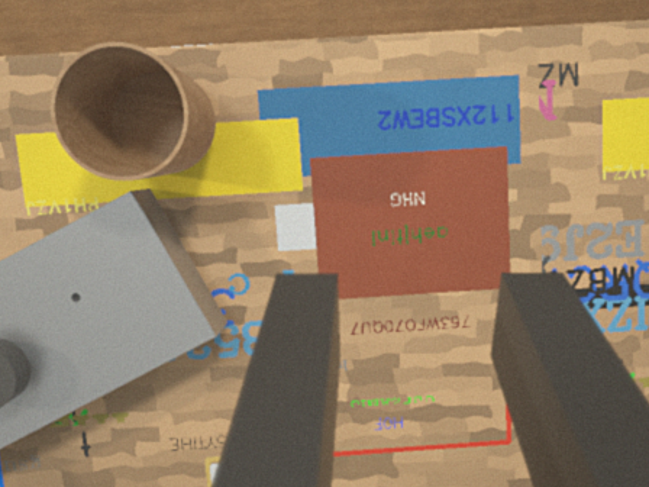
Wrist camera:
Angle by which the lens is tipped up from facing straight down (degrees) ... 10 deg
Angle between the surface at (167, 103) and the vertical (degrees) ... 90 deg
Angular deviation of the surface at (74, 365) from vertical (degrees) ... 90 deg
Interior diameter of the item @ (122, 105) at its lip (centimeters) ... 6 cm
